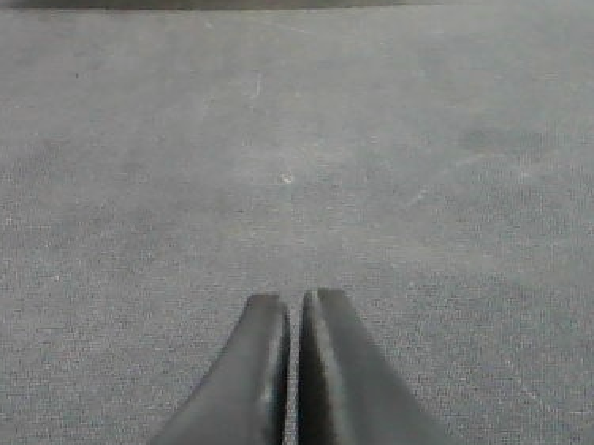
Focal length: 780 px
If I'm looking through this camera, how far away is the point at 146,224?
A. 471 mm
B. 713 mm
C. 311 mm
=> A
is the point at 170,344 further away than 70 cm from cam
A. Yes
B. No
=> B
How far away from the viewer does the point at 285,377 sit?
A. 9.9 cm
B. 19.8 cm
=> A
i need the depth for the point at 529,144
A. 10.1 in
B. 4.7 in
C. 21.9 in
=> C
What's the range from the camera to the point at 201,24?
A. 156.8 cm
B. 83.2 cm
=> B
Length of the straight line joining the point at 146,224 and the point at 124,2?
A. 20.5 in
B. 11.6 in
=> A
